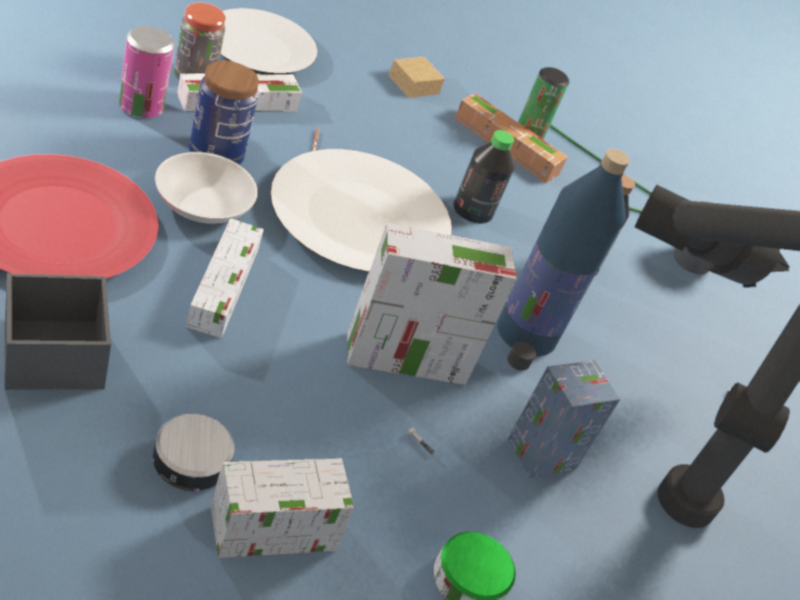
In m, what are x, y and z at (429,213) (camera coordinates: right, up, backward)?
(0.044, 0.129, -1.621)

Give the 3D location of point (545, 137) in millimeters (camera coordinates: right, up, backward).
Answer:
(252, 282, -1889)

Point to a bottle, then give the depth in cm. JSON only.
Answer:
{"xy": [485, 179], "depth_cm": 160.2}

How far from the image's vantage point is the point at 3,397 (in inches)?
46.99

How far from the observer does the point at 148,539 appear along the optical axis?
44.06 inches

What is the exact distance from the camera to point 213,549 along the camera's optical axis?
1.132m

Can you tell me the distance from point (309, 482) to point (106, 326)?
292mm

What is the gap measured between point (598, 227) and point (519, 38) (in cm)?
90.1

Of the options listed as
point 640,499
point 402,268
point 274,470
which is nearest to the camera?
point 274,470

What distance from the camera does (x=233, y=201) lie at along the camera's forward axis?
152.6 cm

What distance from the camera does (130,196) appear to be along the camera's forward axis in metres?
1.464

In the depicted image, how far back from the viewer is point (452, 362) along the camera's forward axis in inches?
54.10

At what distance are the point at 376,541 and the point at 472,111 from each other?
2.837 feet

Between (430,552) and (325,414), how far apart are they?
8.37 inches

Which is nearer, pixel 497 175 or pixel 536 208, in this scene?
pixel 497 175

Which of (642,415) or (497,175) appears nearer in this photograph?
(642,415)

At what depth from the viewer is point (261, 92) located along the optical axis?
168.1 cm

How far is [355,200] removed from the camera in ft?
5.278
